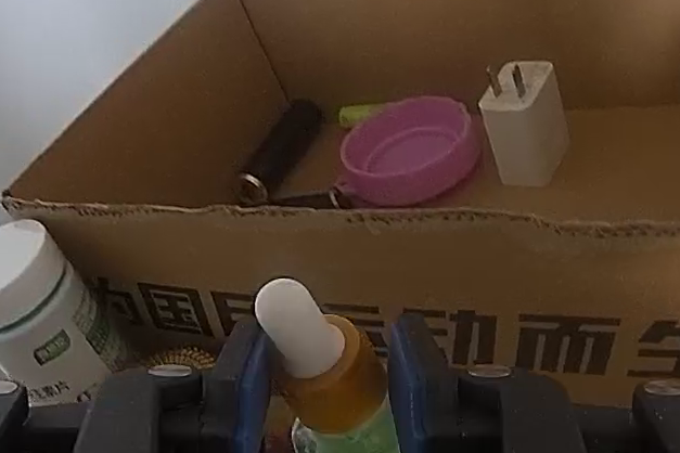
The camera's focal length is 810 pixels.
Prompt: Compute the depth of the black cylinder in camera coordinates. Give it in m.
Response: From the look of it, the black cylinder is 0.466 m from the camera.

Prompt: Point to a white charger plug.
Response: x=524, y=125

Prompt: Point to a green label, then give the depth in m.
Response: x=52, y=348, 0.293 m

Prompt: Point to a cardboard box.
Response: x=554, y=271

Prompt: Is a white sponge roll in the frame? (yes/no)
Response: No.

